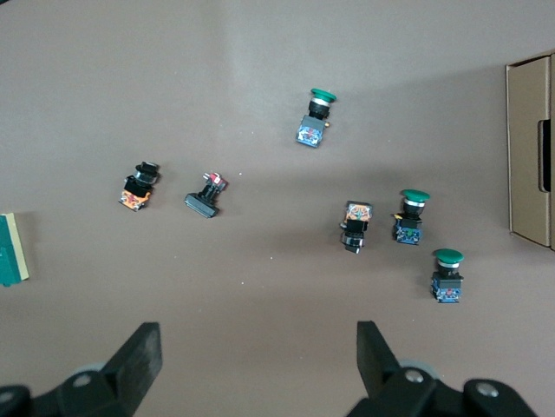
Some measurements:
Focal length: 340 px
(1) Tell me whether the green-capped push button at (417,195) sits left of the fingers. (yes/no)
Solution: No
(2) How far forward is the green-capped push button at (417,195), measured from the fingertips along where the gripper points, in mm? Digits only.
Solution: 324
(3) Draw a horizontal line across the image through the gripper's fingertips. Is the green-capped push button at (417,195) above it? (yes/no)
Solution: Yes
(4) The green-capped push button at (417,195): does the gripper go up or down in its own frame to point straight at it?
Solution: up
